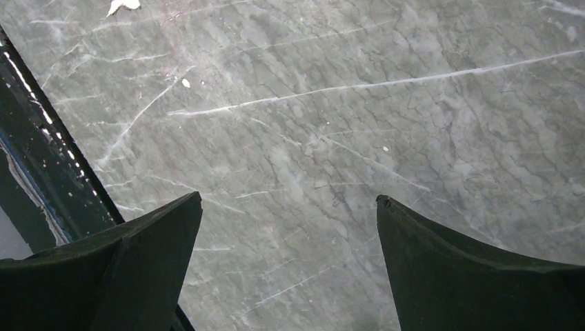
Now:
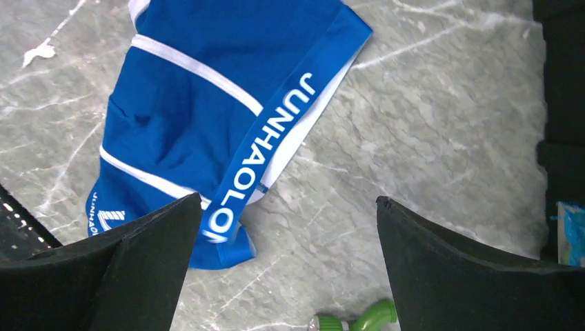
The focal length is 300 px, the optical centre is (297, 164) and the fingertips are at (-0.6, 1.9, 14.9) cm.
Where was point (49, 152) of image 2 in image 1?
[116, 108]
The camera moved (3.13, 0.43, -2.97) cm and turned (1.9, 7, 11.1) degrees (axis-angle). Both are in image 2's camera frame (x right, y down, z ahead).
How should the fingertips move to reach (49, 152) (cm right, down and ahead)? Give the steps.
Match in image 1: (116, 108)
Lens distortion: small
Without the rotation = (116, 108) rotated by (-1.9, -7, -11.1) degrees = (55, 156)
Parallax in x = 55 - 49 = 6 px, too small to triangulate
Depth ≈ 27.8 cm
Right of the camera ≈ -23.4 cm
Down from the camera ≈ -1.1 cm
From the fingertips = (right, down, depth) - fingertips = (-23.4, -1.1, 27.8) - (-0.6, 1.9, 14.9) = (-22.8, -3.0, 12.9) cm
Would closing now pinch that exact spot? no
